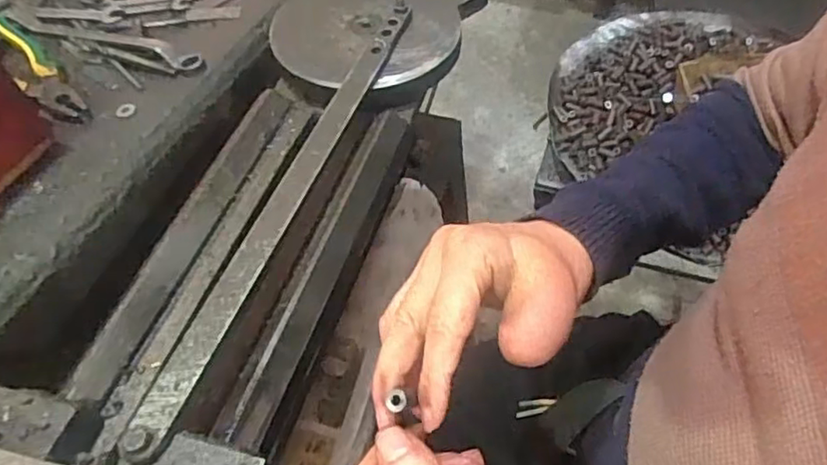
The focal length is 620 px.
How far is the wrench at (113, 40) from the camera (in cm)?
65.7
